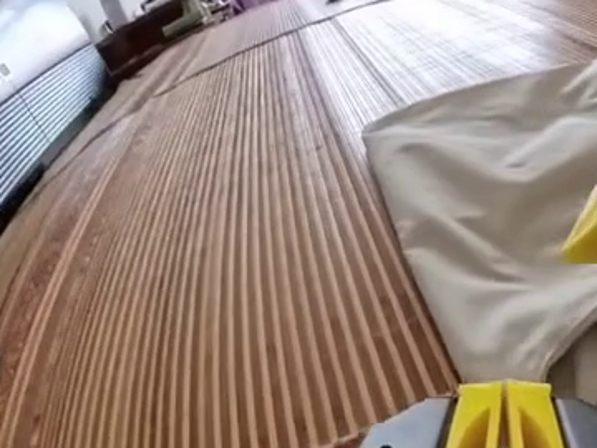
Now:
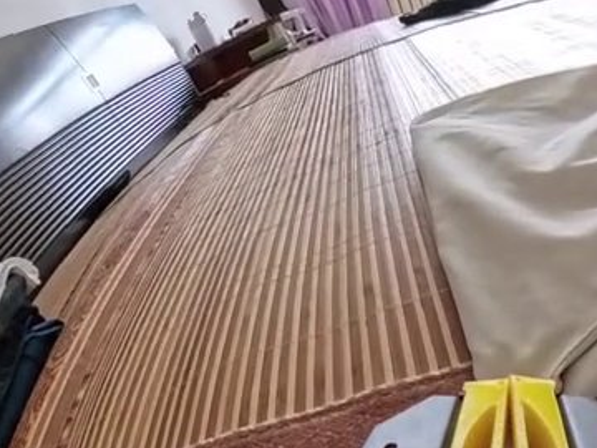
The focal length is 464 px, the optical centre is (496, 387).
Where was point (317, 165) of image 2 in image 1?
[254, 170]
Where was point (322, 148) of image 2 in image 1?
[257, 150]
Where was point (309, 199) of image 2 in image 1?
[252, 212]
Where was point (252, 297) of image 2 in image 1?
[210, 329]
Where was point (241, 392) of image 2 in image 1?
[219, 439]
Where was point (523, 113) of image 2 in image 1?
[480, 122]
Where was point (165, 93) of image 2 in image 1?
[76, 76]
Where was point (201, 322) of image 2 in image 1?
[158, 357]
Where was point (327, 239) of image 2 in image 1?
[280, 262]
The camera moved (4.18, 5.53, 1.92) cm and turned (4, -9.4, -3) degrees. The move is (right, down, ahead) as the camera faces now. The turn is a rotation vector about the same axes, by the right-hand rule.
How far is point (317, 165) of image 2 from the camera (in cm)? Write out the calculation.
Same point in image 1: (254, 170)
Lens distortion: too large to triangulate
Estimated depth ≈ 69.1 cm
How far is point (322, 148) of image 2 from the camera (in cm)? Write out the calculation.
Same point in image 1: (257, 150)
Lens distortion: too large to triangulate
Estimated depth ≈ 74.2 cm
